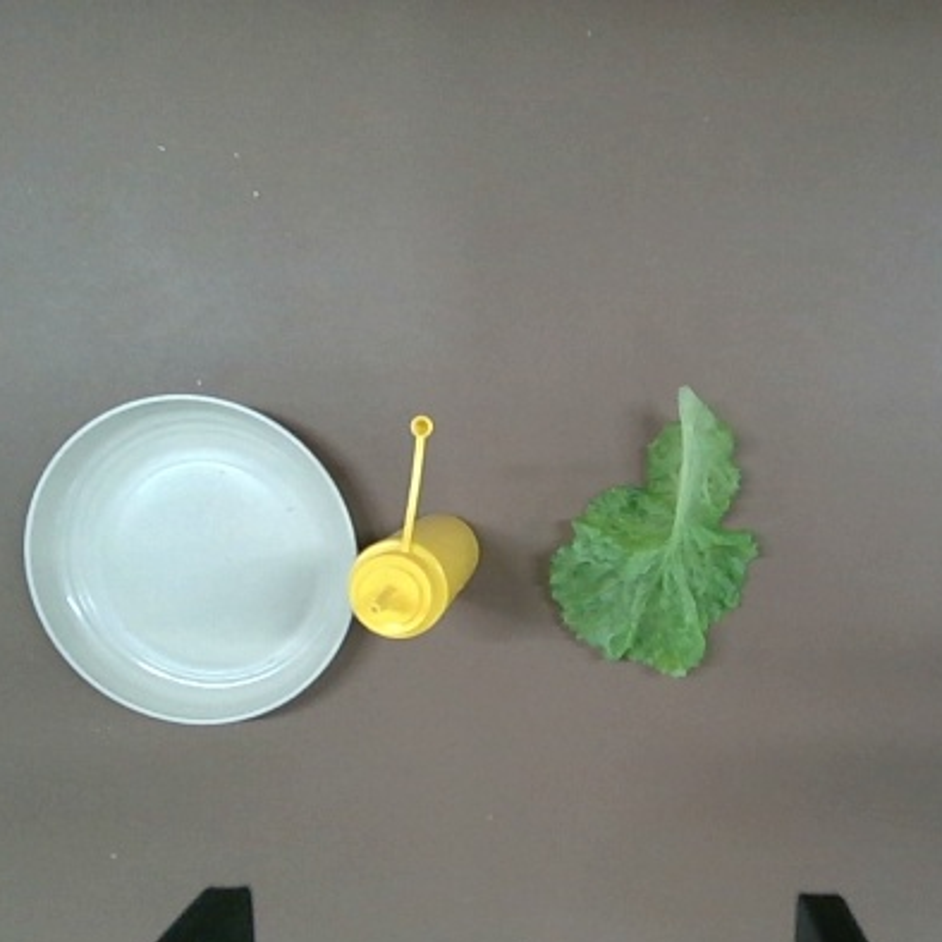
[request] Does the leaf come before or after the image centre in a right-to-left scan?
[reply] before
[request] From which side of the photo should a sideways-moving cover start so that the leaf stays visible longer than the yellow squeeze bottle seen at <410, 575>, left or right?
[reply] left
